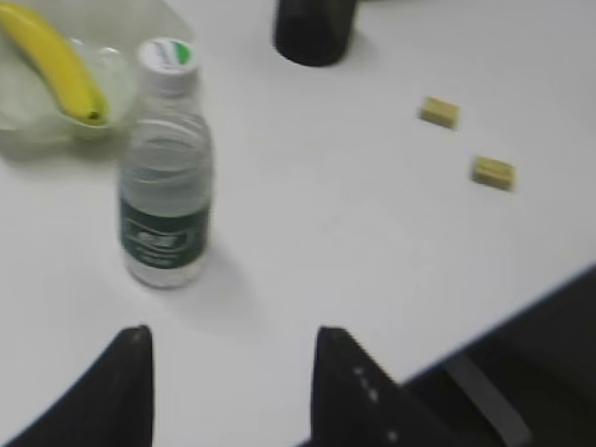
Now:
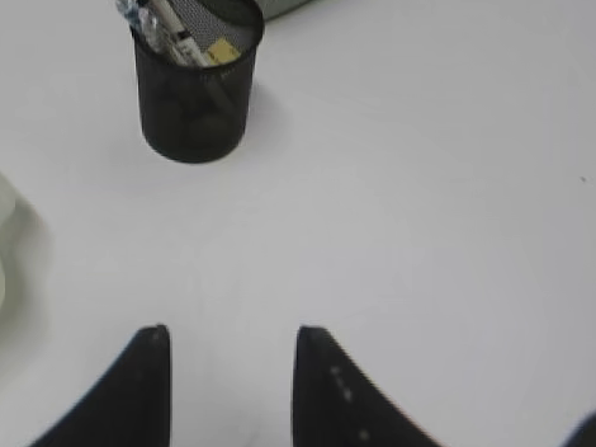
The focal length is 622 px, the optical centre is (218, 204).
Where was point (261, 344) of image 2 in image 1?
[344, 163]
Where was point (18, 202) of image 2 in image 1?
hidden
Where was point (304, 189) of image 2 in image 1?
[386, 90]
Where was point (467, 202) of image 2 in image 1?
[509, 116]
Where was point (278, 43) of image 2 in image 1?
[377, 12]
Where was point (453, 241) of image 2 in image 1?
[495, 135]
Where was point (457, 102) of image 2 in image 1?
[509, 62]
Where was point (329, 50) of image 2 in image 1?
[414, 21]
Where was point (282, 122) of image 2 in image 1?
[374, 53]
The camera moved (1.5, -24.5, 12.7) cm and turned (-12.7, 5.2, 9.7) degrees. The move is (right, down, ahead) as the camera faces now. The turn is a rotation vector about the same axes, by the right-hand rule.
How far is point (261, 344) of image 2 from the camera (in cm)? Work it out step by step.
Same point in image 1: (344, 163)
Lens distortion: small
Corrected for the turn = (344, 163) rotated by (12.7, -5.2, -9.7) degrees = (270, 5)
Shift in y = 5 - 344 = -339 px
Pixels from centre = 5 - 204 = -199 px
Depth = (focal length × move down - pixels from centre × move ahead) / shift = (622 × (-24.5) - (-199) × 12.7) / (-339) = (-15239 - (-2527.3)) / (-339) = -12711.7 / (-339) = 37.5 cm
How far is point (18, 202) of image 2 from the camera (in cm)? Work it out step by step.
Same point in image 1: hidden, so can't triangulate
Depth by eye ≈ 41.7 cm
